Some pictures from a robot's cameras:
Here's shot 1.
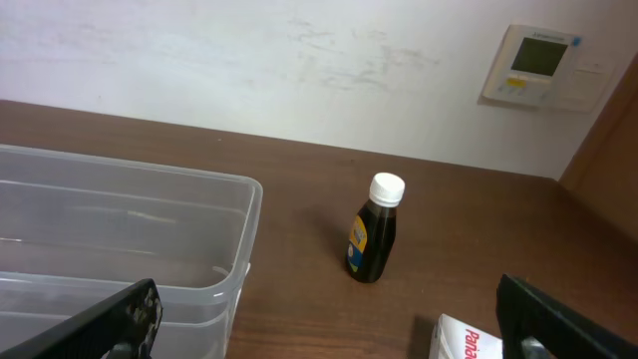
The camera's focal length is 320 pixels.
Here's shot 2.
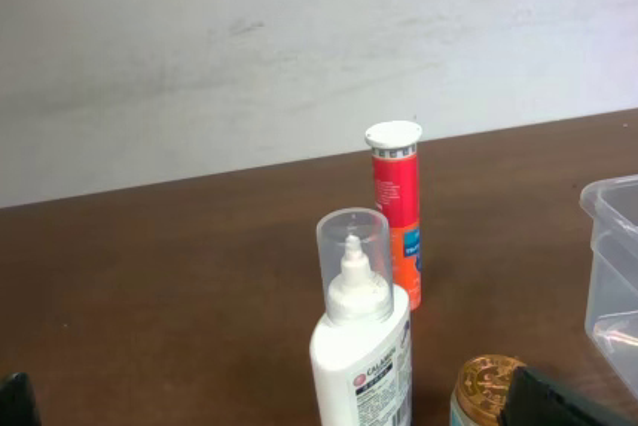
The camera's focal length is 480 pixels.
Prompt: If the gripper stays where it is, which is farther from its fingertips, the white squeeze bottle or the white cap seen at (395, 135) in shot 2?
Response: the white cap

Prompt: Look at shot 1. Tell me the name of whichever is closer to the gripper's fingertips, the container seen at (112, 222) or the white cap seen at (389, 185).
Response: the white cap

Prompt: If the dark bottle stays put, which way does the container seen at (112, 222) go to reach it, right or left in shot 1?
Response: right

